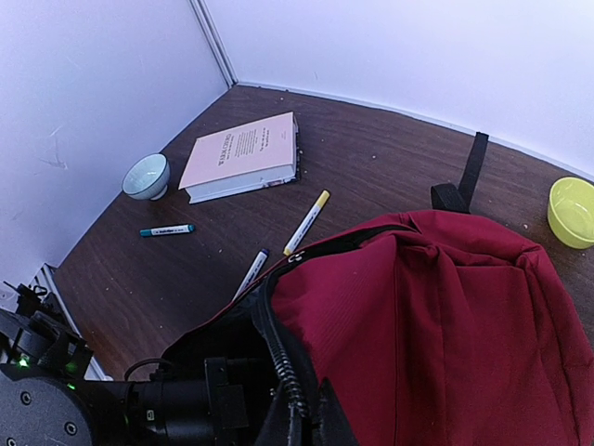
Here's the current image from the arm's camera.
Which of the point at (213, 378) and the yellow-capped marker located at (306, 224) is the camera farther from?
The yellow-capped marker located at (306, 224).
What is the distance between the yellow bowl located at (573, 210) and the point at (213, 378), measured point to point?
Approx. 0.523 meters.
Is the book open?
No, it's closed.
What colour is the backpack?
Dark red.
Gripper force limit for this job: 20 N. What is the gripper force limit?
20 N.
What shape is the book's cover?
Rectangular.
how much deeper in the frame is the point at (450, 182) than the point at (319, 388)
Approx. 0.387 meters.
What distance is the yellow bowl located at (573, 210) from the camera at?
Approx. 0.361 meters.
